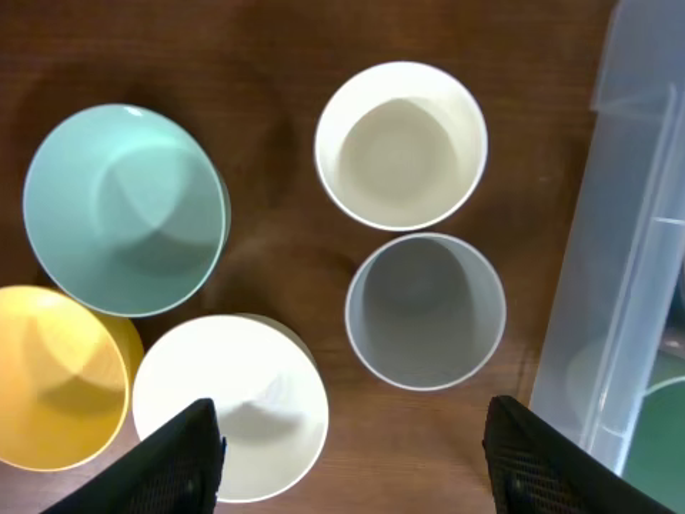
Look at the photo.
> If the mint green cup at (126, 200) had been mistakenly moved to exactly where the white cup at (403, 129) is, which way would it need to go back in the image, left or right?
left
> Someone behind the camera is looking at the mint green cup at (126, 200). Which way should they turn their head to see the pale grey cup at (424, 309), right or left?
right
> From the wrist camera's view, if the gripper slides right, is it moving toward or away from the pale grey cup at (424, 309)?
toward
